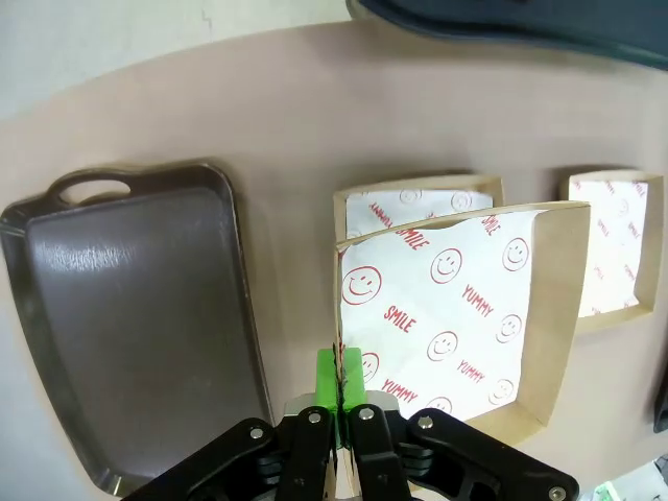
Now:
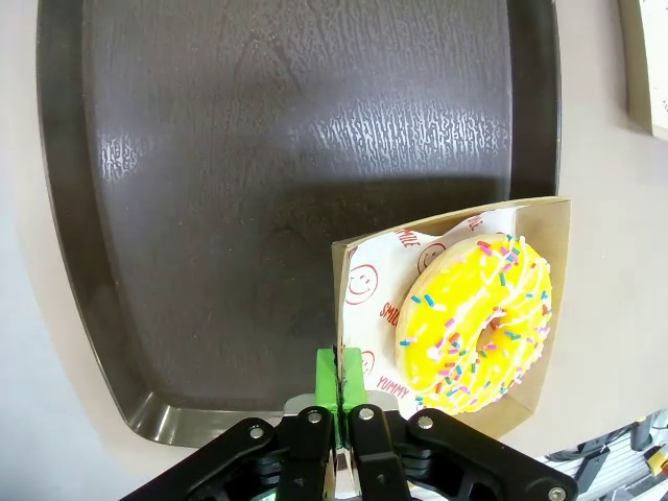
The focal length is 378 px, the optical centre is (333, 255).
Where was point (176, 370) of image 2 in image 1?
[114, 460]
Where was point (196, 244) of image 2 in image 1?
[109, 406]
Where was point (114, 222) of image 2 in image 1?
[72, 389]
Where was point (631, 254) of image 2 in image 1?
hidden
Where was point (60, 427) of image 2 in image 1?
[61, 480]
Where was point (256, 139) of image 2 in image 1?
[122, 365]
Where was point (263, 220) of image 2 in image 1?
[134, 400]
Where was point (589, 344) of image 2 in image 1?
hidden
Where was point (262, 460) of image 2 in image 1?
on the gripper
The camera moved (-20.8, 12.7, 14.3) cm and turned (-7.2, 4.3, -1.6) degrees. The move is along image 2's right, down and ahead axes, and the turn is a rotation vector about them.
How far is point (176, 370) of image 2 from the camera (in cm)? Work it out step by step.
Same point in image 1: (114, 460)
Lens distortion: too large to triangulate
Estimated depth ≈ 24.4 cm
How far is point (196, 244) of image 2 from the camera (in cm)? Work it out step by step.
Same point in image 1: (109, 406)
Lens distortion: too large to triangulate
Estimated depth ≈ 21.2 cm
